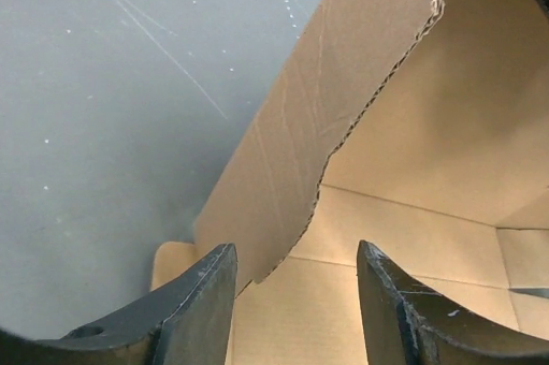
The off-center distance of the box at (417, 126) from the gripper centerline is 0.08m right.
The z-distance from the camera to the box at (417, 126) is 0.26m.
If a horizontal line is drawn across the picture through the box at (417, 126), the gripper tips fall below it.
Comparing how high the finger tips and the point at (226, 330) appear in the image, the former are higher.
